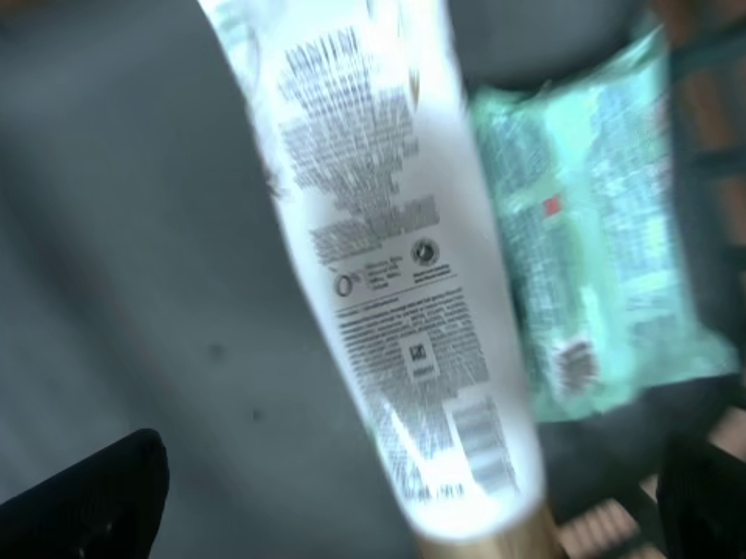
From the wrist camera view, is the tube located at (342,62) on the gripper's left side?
Yes.
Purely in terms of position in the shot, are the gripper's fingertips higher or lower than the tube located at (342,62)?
Lower.
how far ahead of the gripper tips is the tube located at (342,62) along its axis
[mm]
82 mm.
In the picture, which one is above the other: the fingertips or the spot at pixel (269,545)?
The fingertips.
